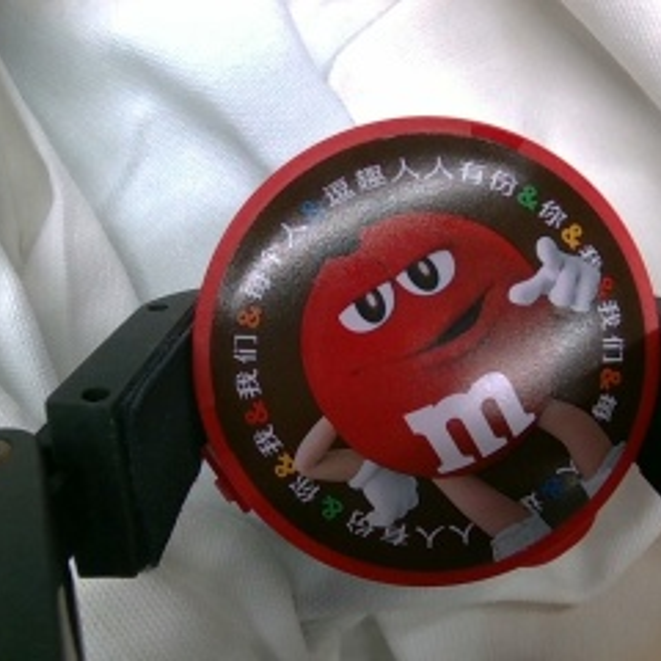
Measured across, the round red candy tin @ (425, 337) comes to 6 cm.
